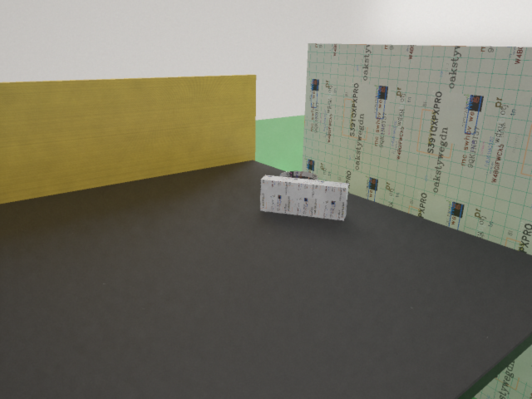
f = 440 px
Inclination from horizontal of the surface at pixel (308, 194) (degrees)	90 deg
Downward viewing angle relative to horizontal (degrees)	19 deg
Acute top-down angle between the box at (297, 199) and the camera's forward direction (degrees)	74 deg
